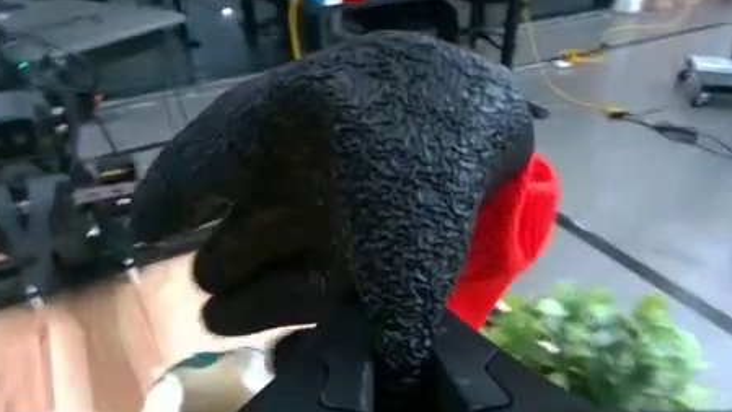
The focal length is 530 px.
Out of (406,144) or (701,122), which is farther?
(701,122)

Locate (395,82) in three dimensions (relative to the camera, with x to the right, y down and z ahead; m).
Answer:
(0.005, -0.021, 0.089)

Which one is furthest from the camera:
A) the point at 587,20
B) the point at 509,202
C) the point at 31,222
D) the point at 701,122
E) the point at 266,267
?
the point at 587,20

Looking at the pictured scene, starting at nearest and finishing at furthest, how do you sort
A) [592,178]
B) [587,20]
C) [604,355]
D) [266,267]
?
1. [266,267]
2. [604,355]
3. [592,178]
4. [587,20]

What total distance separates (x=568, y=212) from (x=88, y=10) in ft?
6.793

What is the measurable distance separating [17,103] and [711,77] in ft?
13.663

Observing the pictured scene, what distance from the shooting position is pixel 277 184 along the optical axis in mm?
110

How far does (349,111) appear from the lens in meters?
0.088

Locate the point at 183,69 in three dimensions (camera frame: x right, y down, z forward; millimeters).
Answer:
(-1339, -1002, 3819)

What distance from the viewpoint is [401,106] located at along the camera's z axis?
8.7cm

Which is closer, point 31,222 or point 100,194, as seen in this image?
point 31,222

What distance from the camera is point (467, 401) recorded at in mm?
61

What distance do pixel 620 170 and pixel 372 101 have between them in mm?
3029

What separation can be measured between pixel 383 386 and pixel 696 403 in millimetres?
324

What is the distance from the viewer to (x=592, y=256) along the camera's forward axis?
7.139 ft

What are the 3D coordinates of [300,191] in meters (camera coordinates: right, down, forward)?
(-0.013, -0.003, 0.108)

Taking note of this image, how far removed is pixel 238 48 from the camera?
3960 mm

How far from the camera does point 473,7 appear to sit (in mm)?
4090

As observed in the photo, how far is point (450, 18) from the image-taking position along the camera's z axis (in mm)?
3247

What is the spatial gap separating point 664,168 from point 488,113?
123.41 inches

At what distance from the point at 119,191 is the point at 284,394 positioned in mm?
447

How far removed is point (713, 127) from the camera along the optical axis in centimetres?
323.6

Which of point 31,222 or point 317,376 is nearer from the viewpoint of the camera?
point 317,376
